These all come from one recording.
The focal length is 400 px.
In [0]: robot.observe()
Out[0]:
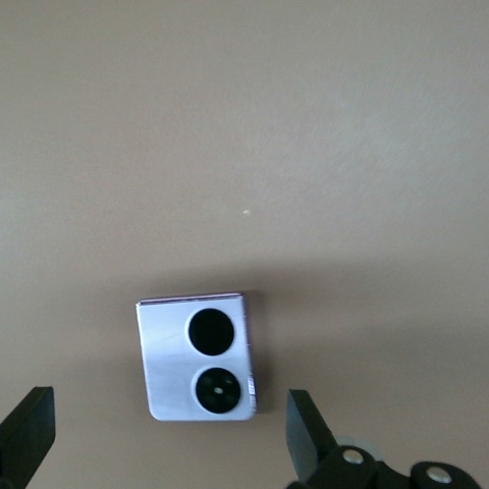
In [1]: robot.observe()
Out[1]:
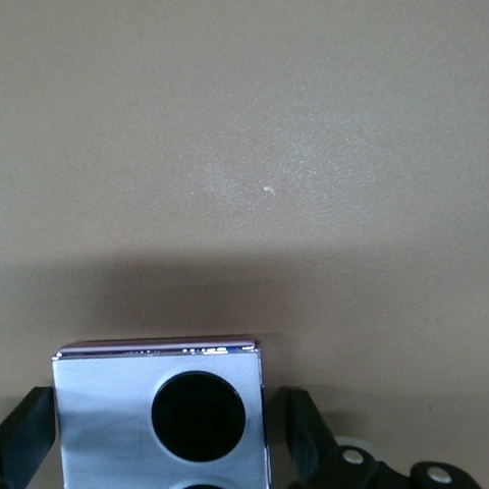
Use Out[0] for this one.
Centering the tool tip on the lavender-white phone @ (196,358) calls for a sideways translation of 1.0cm right.
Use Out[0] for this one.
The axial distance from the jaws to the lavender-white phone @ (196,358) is 9.7cm.
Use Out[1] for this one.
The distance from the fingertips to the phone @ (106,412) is 3.4cm.
